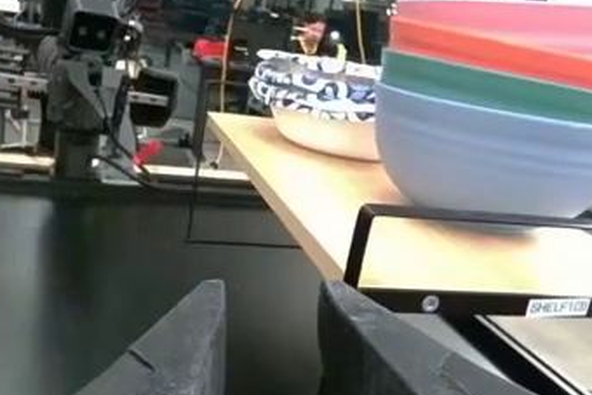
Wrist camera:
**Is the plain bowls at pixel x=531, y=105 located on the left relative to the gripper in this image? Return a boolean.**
False

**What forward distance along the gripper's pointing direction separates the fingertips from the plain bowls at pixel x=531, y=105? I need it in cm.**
17.0

